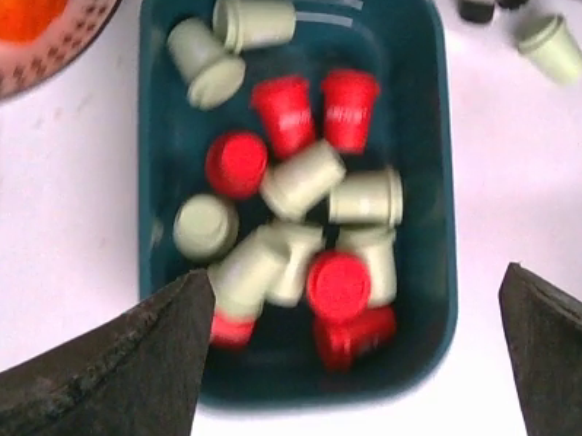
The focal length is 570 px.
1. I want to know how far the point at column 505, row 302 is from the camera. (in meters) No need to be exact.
0.14
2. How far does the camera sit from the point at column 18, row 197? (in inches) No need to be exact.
13
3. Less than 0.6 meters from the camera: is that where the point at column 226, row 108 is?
yes
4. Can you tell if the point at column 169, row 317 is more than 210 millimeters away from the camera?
no
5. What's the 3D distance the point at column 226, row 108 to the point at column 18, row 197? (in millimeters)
130
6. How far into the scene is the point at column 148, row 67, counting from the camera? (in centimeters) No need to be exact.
29
